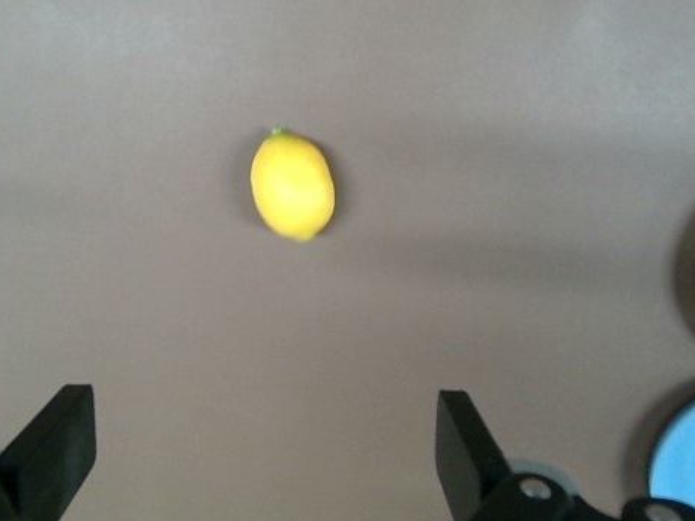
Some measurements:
Q: Distance the end effector must still advance to draw level with the lemon at pixel [293, 191]?
A: About 0.305 metres along the axis.
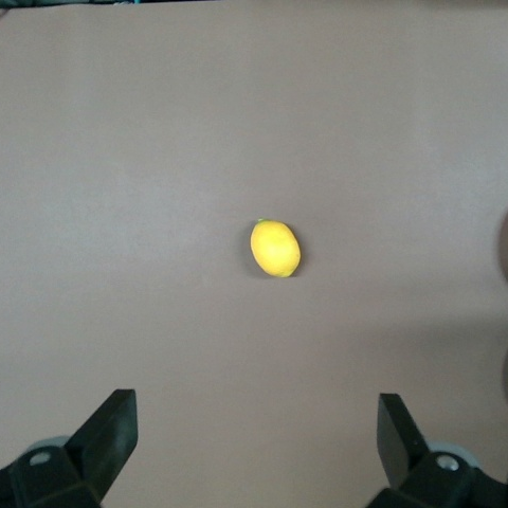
Q: Distance the end effector must still advance to draw level with the lemon at pixel [274, 246]?
A: About 0.404 metres along the axis.
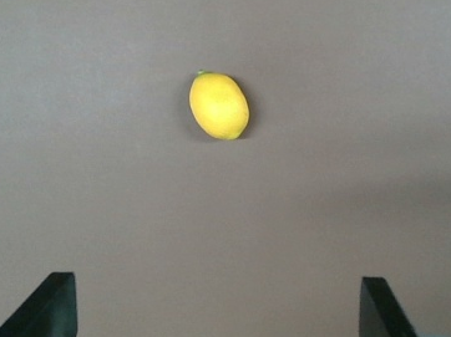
Q: Distance the end effector must still advance to draw level with the lemon at pixel [218, 106]?
A: About 0.399 metres along the axis.
